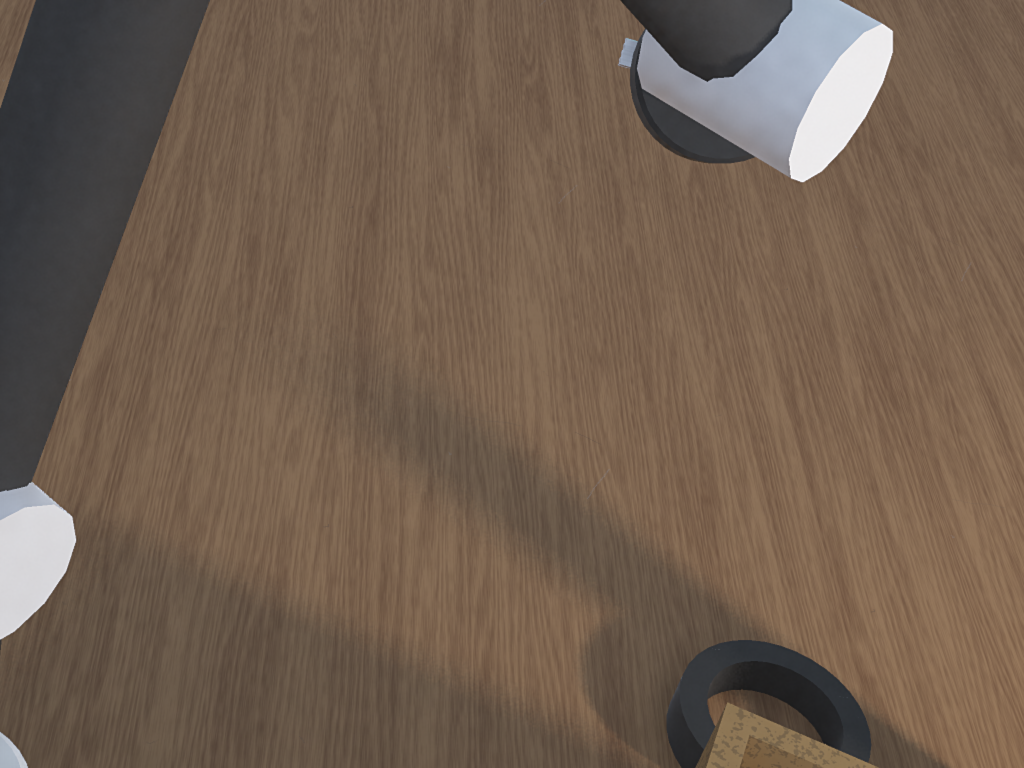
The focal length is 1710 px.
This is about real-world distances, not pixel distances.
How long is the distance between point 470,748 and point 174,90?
424 mm

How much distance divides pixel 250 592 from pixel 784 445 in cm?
39.5

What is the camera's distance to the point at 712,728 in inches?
35.06

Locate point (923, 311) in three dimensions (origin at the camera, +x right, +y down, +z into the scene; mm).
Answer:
(316, -56, 1313)

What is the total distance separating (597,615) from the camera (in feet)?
3.18

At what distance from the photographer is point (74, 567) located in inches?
35.48

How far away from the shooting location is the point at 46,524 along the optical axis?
63.0 centimetres

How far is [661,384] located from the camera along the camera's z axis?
3.793ft

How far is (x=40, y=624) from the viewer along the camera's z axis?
86.6 centimetres

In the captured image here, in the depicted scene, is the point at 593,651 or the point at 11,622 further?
the point at 593,651

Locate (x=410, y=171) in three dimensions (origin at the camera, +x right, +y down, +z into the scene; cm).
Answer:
(-7.6, -16.0, 128.8)

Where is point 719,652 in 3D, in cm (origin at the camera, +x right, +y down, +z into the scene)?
(11.4, 14.7, 93.5)

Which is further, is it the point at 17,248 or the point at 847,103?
the point at 847,103

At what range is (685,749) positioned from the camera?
2.925ft

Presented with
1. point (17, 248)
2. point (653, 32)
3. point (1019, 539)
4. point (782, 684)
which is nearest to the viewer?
point (17, 248)

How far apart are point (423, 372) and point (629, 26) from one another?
0.60 m

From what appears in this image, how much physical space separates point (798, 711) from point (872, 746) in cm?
4.4

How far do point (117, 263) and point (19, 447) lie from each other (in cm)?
52.0

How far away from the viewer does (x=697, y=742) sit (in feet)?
2.89

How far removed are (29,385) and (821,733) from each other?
517mm

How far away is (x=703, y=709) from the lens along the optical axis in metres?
0.90

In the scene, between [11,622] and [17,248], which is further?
[11,622]

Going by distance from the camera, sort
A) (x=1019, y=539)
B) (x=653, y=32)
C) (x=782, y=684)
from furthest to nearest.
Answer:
(x=1019, y=539), (x=782, y=684), (x=653, y=32)
